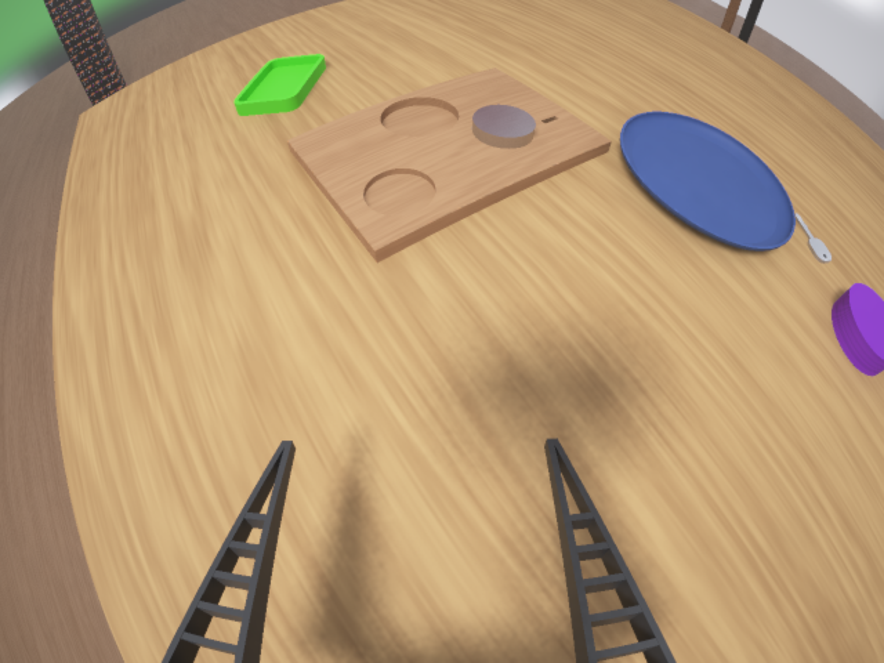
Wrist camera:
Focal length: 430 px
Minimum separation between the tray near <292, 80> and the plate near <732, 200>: 0.238 meters
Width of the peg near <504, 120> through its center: 0.040 meters
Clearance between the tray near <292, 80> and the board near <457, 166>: 0.054 meters
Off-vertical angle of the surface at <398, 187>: 90 degrees
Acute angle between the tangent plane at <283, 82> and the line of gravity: 90 degrees
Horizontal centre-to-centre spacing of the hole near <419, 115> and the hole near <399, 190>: 0.078 meters
